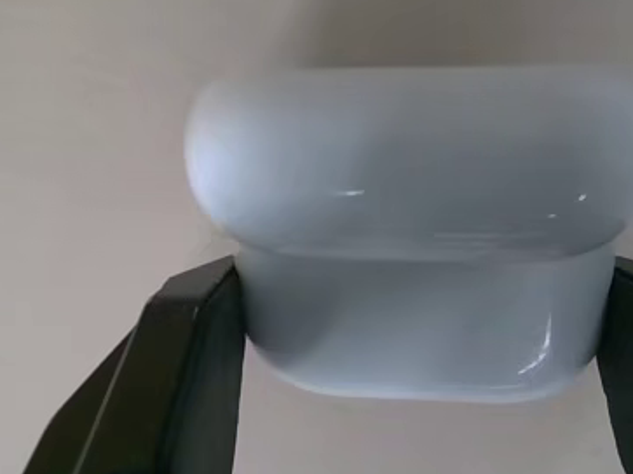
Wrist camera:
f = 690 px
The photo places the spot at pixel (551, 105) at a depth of 72mm.
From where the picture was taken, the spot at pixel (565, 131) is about 71mm away.
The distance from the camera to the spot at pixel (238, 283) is 94mm.
